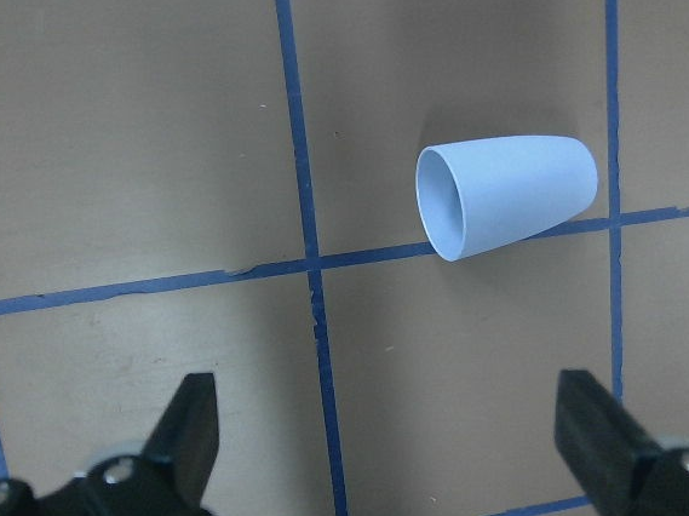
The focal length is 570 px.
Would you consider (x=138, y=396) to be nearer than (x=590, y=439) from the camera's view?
No

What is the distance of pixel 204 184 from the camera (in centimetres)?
39.7

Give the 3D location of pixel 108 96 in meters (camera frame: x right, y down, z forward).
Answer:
(-0.158, -0.109, 0.378)

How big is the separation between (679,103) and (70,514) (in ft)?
1.600

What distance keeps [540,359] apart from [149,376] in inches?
11.99

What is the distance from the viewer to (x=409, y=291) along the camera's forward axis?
1.425 ft

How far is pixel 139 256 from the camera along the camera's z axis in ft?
1.311

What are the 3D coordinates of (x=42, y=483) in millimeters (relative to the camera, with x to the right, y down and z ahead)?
(-222, 166, 419)

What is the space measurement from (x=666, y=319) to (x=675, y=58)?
20.8cm

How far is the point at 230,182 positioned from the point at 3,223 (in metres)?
0.155

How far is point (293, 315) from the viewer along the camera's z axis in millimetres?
424

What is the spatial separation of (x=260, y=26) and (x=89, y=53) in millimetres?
115

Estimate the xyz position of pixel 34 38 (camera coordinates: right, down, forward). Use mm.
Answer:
(-202, -143, 365)

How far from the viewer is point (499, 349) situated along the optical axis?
1.489ft

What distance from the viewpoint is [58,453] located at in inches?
16.41

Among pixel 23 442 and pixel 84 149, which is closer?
pixel 84 149

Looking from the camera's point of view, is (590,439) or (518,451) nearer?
(590,439)

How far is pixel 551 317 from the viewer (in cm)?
45.5

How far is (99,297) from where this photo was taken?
0.401 metres

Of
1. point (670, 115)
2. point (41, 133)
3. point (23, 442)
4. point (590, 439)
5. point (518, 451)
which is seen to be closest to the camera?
point (590, 439)

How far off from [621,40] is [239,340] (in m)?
0.365

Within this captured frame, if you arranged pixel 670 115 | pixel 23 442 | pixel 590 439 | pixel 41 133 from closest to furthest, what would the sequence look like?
1. pixel 590 439
2. pixel 41 133
3. pixel 23 442
4. pixel 670 115

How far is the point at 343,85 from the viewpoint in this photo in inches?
15.69
